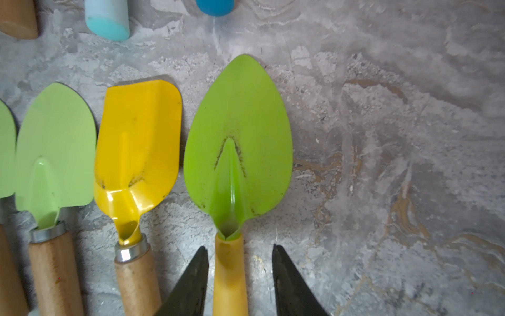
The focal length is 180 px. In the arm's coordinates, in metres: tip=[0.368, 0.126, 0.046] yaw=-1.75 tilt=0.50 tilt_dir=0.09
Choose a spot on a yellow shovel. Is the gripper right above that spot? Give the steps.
Yellow shovel: at (139, 135)
Where the gripper would land: (246, 247)
Gap right in the picture ≈ -0.073 m
Gap up in the picture ≈ 0.064 m
Picture right, in the arm's axes = (cos(yaw), sin(yaw)) = (cos(-1.75), sin(-1.75)) = (-0.178, -0.984)
Picture up, in the arm's axes = (-sin(yaw), cos(yaw)) = (0.984, -0.178)
Move = gap right × picture right + gap up × picture up = -0.073 × (-0.178, -0.984) + 0.064 × (0.984, -0.178) = (0.076, 0.060) m
Goal = tip + move = (0.368, 0.126) + (0.076, 0.060) = (0.444, 0.186) m
Length of the move = √(0.076² + 0.060²) = 0.097 m
Lined up (within 0.02 m)? 0.097 ≥ 0.02, so no
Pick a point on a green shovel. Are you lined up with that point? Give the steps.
Green shovel: at (239, 146)
Where the gripper would land: (246, 247)
Gap right in the picture ≈ -0.003 m
Gap up in the picture ≈ 0.056 m
Picture right, in the arm's axes = (cos(yaw), sin(yaw)) = (cos(-1.75), sin(-1.75)) = (-0.178, -0.984)
Picture up, in the arm's axes = (-sin(yaw), cos(yaw)) = (0.984, -0.178)
Move = gap right × picture right + gap up × picture up = -0.003 × (-0.178, -0.984) + 0.056 × (0.984, -0.178) = (0.056, -0.007) m
Goal = tip + move = (0.368, 0.126) + (0.056, -0.007) = (0.424, 0.119) m
Length of the move = √(0.056² + (-0.007)²) = 0.056 m
Lined up (within 0.02 m)? 0.056 ≥ 0.02, so no
